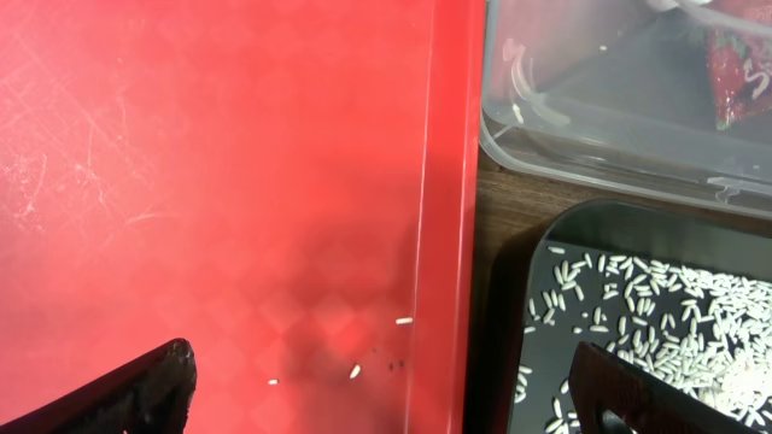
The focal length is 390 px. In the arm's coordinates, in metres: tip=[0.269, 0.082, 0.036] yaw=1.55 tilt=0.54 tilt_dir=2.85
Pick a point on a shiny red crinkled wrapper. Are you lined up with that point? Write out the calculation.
Shiny red crinkled wrapper: pixel (738, 48)
Where the gripper would land: (361, 324)
Error right in the image ≈ 0.165 m
Error up in the image ≈ 0.116 m
Image right, in the arm's axes = (cos(yaw), sin(yaw)) = (cos(1.55), sin(1.55)) = (0.021, 1.000)
Image up, in the arm's axes = (-sin(yaw), cos(yaw)) = (-1.000, 0.021)
Move = error right × image right + error up × image up = 0.165 × (0.021, 1.000) + 0.116 × (-1.000, 0.021) = (-0.113, 0.167) m
New position = tip + move = (0.269, 0.082) + (-0.113, 0.167) = (0.156, 0.249) m
Distance to move = √((-0.113)² + 0.167²) = 0.202 m
Lined up (within 0.02 m)? 0.202 ≥ 0.02, so no
